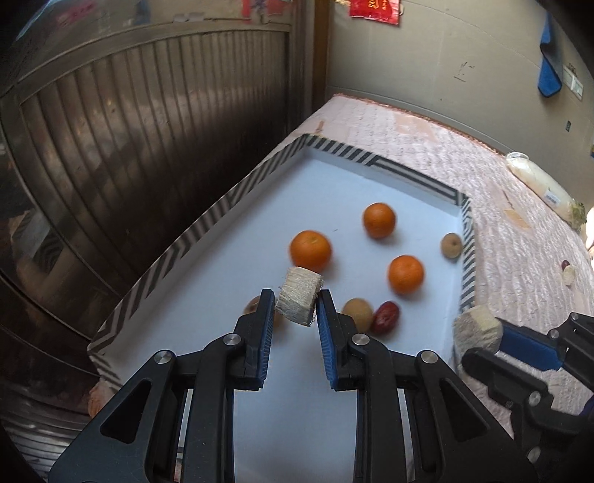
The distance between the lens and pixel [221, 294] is 16.9 centimetres.
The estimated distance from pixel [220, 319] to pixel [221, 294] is 2.1 centimetres.
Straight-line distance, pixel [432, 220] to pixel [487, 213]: 13.0 centimetres.
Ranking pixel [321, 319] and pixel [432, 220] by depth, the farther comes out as pixel [432, 220].
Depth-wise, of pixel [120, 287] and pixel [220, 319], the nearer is pixel [220, 319].
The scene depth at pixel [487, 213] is 24.6 centimetres.
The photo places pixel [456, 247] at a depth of 17.8 centimetres.
